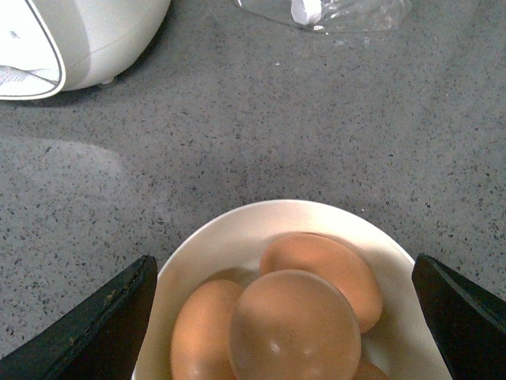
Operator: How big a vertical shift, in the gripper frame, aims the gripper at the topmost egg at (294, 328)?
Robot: 7 millimetres down.
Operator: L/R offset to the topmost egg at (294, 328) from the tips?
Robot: 4 millimetres to the right.
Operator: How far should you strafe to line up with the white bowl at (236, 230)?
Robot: 16 millimetres to the left.
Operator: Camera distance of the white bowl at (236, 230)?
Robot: 146 millimetres.
